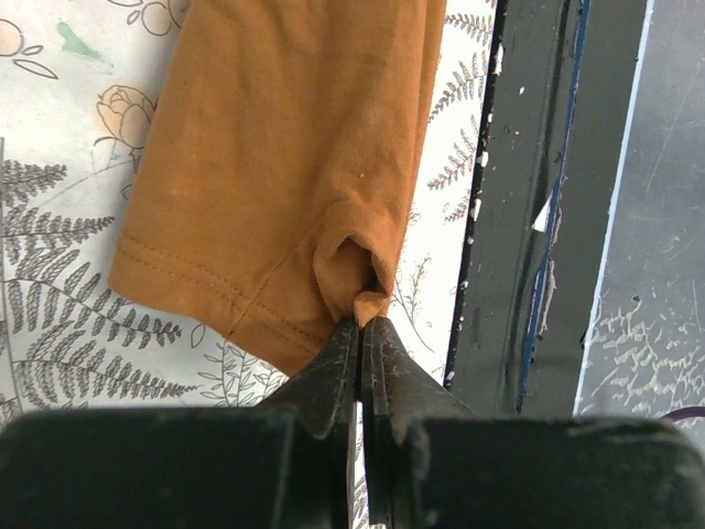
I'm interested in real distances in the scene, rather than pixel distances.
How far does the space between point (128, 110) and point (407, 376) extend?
123 millimetres

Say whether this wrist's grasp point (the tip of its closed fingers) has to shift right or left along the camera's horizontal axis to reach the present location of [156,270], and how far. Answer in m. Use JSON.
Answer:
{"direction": "left", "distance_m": 0.068}

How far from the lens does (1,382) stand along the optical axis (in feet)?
0.481

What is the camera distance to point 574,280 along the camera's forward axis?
0.953 ft

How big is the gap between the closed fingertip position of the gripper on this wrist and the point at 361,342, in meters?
0.032

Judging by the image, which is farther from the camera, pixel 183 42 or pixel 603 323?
pixel 603 323

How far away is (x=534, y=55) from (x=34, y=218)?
0.234 metres

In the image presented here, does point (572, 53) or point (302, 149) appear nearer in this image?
point (302, 149)

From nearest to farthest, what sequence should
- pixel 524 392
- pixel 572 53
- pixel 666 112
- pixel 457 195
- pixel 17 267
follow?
pixel 17 267, pixel 457 195, pixel 572 53, pixel 524 392, pixel 666 112

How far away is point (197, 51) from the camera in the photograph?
151 millimetres

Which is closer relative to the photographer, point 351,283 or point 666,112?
point 351,283

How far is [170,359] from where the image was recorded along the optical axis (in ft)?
0.564

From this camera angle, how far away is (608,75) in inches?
10.83

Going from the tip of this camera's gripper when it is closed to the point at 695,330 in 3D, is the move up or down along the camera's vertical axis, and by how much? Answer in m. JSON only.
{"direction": "down", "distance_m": 0.038}

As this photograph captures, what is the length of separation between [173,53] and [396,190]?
0.272 ft

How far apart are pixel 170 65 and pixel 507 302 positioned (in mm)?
202

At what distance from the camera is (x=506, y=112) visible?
0.783ft

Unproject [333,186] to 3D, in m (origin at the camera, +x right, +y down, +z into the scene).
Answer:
(-0.006, -0.026, 0.159)

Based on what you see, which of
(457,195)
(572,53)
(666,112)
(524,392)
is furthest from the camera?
(666,112)

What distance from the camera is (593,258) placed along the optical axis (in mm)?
297

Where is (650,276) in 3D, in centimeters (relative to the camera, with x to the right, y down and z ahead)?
(22.4, 0.9, 34.3)

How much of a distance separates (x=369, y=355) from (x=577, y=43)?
9.53 inches

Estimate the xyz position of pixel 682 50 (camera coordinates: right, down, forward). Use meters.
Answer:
(0.227, -0.148, 0.314)

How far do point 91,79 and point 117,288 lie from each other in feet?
0.210

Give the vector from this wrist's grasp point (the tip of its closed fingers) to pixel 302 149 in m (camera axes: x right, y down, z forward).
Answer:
(-0.022, -0.060, 0.016)

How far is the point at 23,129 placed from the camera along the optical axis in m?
0.140

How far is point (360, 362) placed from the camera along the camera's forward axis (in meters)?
0.104
